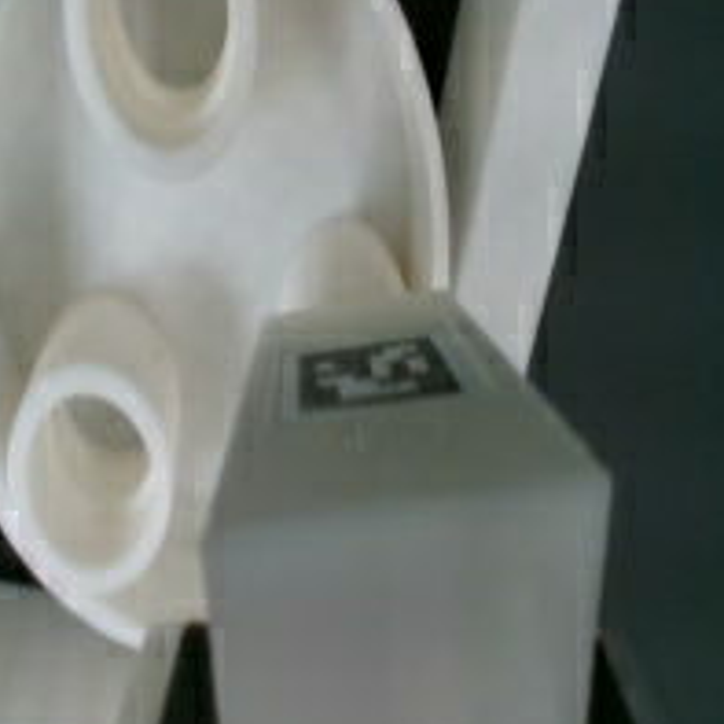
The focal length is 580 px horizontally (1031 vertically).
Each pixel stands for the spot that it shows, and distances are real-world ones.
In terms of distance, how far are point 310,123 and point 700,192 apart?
11.2 cm

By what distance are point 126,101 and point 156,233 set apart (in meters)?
0.021

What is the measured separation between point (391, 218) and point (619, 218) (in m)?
0.071

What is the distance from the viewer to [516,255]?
0.124 m

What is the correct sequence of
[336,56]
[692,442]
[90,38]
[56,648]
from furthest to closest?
1. [692,442]
2. [56,648]
3. [336,56]
4. [90,38]

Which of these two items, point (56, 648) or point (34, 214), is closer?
point (34, 214)

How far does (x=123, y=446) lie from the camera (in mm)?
138

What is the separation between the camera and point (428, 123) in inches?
4.62

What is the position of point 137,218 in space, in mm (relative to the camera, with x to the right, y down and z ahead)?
(-50, -18, 129)

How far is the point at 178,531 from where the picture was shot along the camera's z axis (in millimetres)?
141

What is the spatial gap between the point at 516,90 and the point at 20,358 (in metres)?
0.110

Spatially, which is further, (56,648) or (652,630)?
(652,630)

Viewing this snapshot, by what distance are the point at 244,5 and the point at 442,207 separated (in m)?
0.045

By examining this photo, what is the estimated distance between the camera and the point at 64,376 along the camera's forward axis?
11.6 cm

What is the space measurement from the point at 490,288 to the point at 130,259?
0.080 meters

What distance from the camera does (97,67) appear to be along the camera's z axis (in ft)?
0.352

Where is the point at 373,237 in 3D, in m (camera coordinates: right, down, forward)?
(0.003, -0.016, 0.132)

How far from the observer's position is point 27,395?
0.116m

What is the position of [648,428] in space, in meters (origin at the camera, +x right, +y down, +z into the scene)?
(0.089, 0.012, 0.184)

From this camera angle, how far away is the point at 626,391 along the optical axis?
0.587 feet

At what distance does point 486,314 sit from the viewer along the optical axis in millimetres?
126

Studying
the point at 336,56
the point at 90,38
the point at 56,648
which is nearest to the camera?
the point at 90,38
